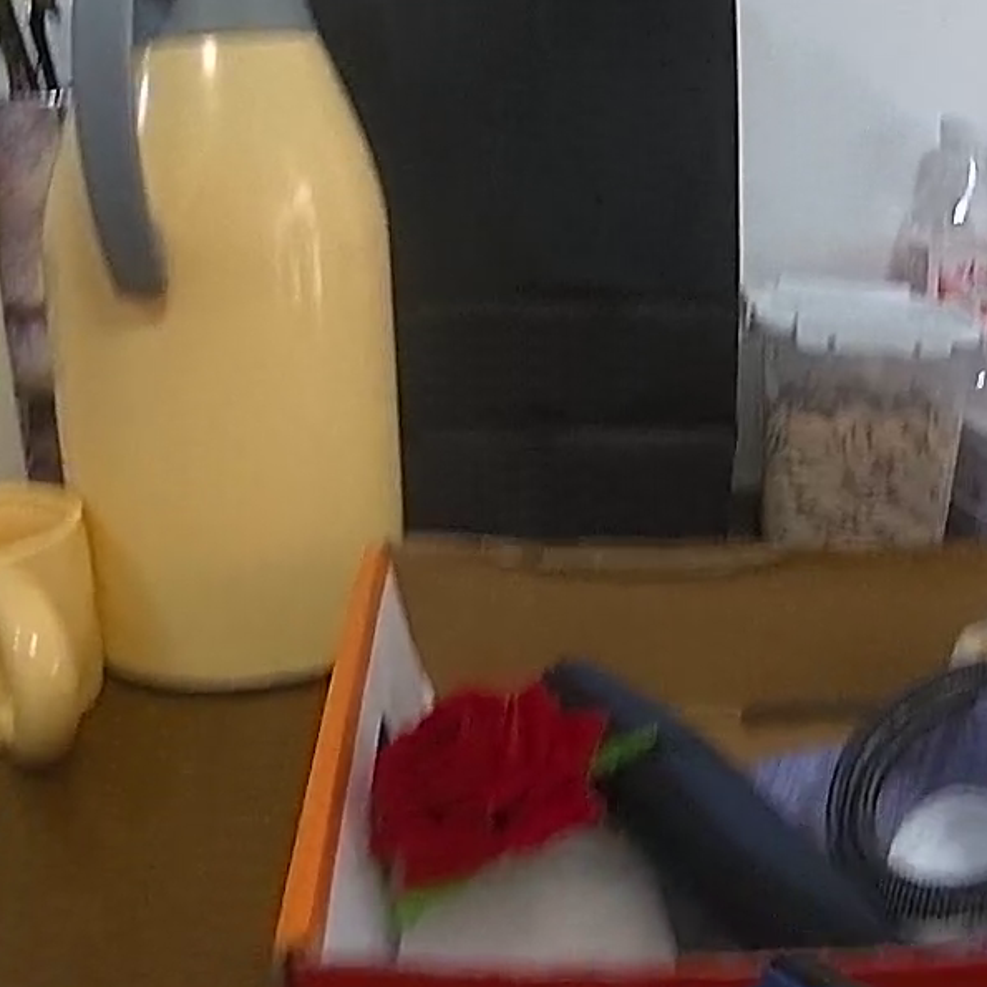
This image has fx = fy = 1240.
After turning the picture upside down, would the yellow thermos jug located at <214, 221> end up nearer the bottom edge than the red fabric flower located at <491, 777>?
1: no 2: yes
2
If an opening were sized for the yellow thermos jug located at <214, 221> but the red fabric flower located at <491, 777> needed to pass through, would it be too wide or too narrow?
1: too wide 2: too narrow
1
If the robot exchanged the positions of the red fabric flower located at <491, 777> and the yellow thermos jug located at <214, 221>, would the yellow thermos jug located at <214, 221> appear on the left or right of the red fabric flower located at <491, 777>?
1: right 2: left
1
From the camera's view, which side of the yellow thermos jug located at <214, 221> should I push, right or left, to slide it toward the red fabric flower located at <491, 777>?
1: left 2: right
1
A snug case is made for the yellow thermos jug located at <214, 221> and another for the red fabric flower located at <491, 777>. Which case should the gripper reach for to store the yellow thermos jug located at <214, 221>, the smaller box or the bigger box?
1: the smaller box 2: the bigger box
2
